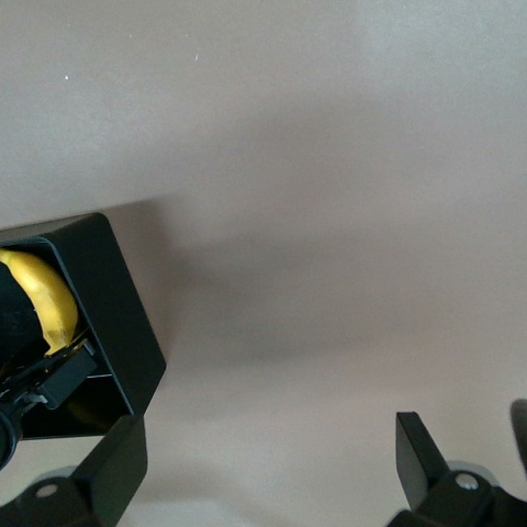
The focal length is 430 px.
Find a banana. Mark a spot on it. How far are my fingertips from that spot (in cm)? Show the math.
Where the fingertips would meet: pixel (271, 419), depth ≈ 16.4 cm
Banana: pixel (51, 296), depth ≈ 45.6 cm
Forward = object depth − fingertip depth = 45.6 − 16.4 = 29.2 cm
Right of the fingertips ≈ -25.7 cm
Down from the fingertips ≈ -2.5 cm
Distance = √(forward² + right² + down²) = √(29.2² + (-25.7)² + (-2.5)²) = 39.0 cm
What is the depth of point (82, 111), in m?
0.428
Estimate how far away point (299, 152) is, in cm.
41.5
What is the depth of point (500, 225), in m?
0.417
